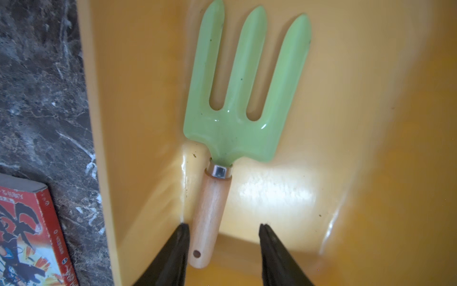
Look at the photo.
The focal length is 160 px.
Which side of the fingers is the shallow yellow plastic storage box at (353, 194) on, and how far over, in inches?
right 3.8 inches
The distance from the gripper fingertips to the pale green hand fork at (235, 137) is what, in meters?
0.061 meters
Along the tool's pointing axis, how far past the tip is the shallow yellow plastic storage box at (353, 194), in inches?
1.1 inches
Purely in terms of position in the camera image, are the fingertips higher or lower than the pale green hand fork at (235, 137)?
lower
